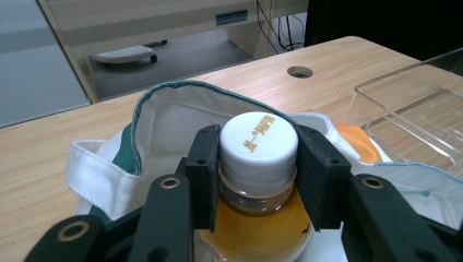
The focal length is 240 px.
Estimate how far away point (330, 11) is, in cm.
129.6
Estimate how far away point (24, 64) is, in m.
1.056
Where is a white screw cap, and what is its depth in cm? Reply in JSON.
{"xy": [258, 134], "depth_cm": 8.3}
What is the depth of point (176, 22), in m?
1.299
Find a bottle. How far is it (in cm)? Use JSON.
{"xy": [264, 229], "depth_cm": 8.1}
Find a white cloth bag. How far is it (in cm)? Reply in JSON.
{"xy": [115, 166], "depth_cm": 12.7}
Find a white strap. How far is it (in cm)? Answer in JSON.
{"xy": [91, 170], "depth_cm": 13.4}
